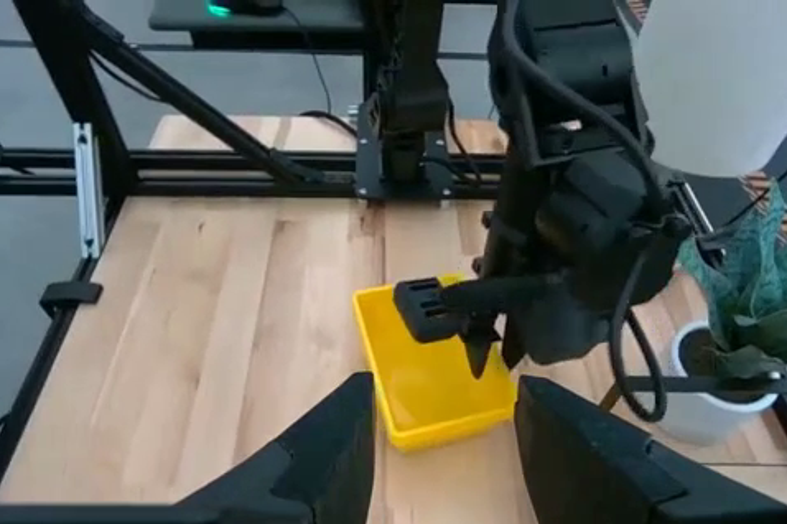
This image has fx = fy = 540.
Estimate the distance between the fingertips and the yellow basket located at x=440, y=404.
423mm
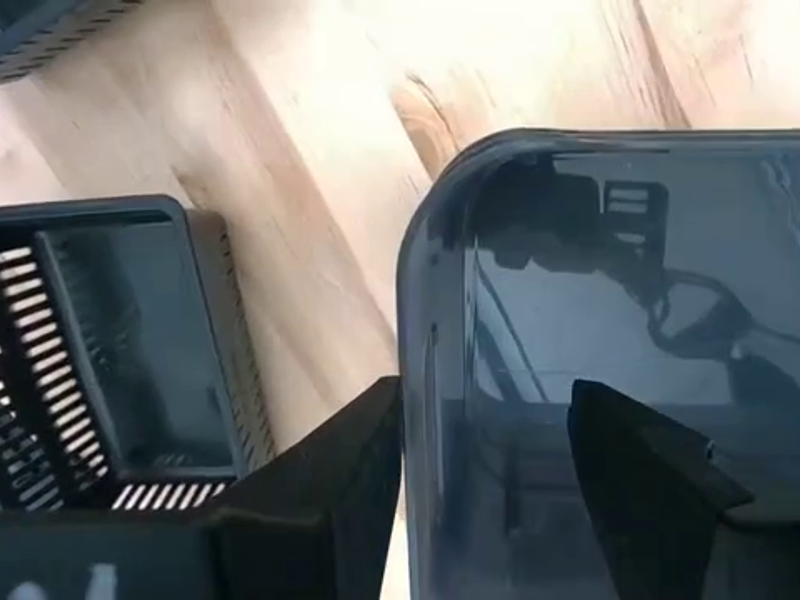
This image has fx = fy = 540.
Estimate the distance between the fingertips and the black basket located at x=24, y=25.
171mm
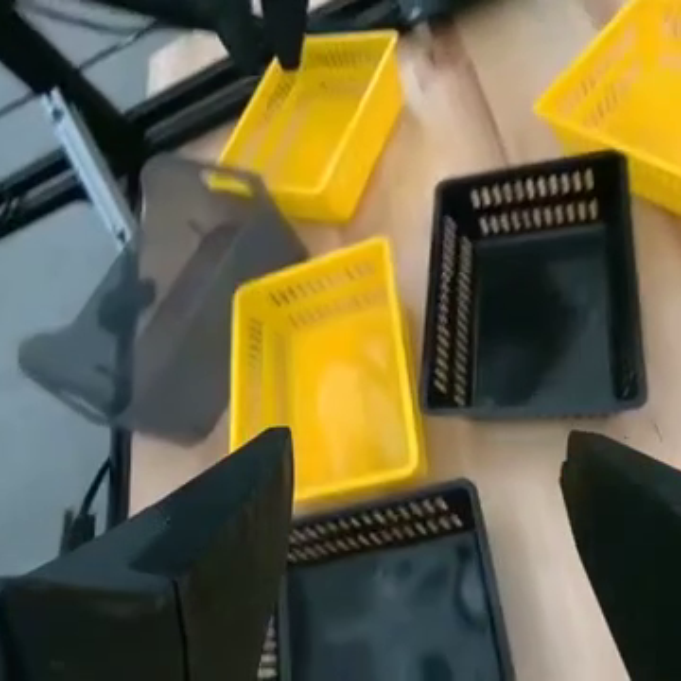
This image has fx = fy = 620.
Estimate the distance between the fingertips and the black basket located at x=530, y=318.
288mm
